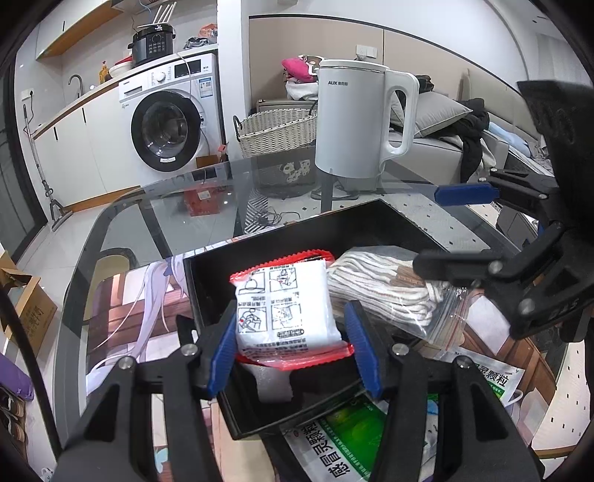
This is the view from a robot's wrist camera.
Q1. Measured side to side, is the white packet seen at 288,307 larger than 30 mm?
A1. yes

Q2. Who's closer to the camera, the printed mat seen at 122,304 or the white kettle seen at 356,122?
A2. the printed mat

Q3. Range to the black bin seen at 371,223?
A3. 207 mm

